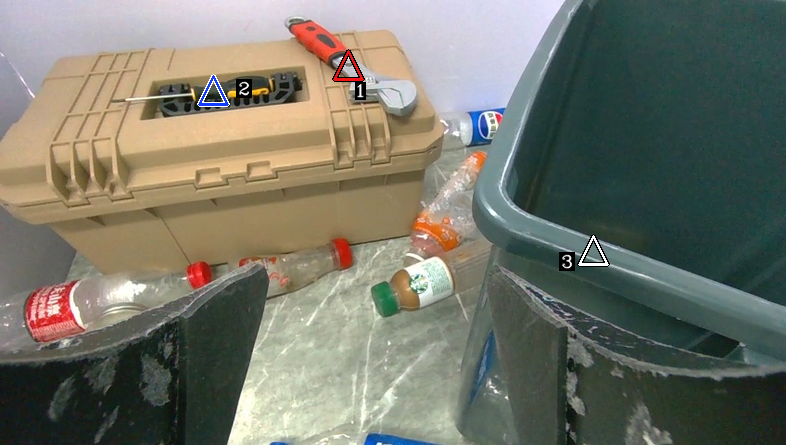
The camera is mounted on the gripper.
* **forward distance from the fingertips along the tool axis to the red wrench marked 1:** 33.8cm
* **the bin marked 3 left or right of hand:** right
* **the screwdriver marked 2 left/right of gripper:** left
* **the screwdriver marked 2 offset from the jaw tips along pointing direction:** 29.7cm
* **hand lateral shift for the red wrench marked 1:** left 4.6cm
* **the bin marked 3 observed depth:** 13.2cm
